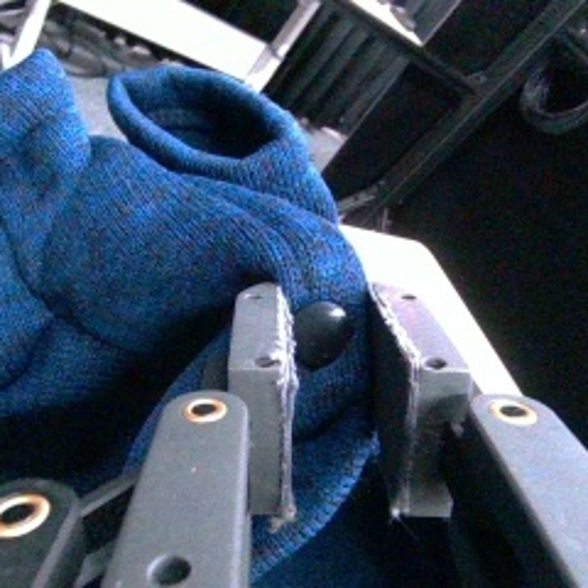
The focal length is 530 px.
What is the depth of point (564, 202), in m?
1.49
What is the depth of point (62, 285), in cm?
13.0
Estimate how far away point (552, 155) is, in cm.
152.3
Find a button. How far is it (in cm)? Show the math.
Position in the image: (322, 331)
Edges: (323, 302), (323, 366)
Size in the image = 366 − 302 = 64 px
Real size ≈ 1.3 cm
Depth = focal length × real size ÷ size in the image = 530 × 1.3 ÷ 64 = 10.8 cm
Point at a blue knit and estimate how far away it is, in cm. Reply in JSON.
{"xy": [64, 246], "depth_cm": 13.2}
